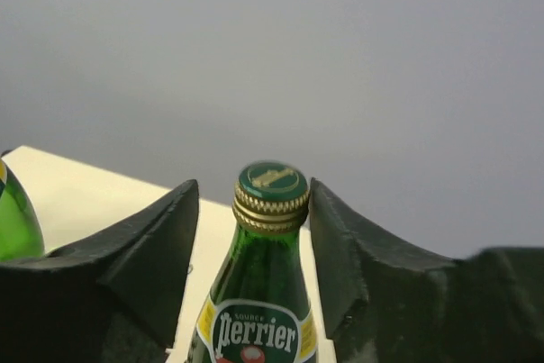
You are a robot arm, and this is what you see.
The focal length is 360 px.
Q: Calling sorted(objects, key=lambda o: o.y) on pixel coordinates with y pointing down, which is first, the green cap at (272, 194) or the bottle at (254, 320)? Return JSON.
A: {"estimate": "the green cap"}
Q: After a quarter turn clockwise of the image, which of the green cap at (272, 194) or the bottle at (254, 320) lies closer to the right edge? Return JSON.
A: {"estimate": "the green cap"}
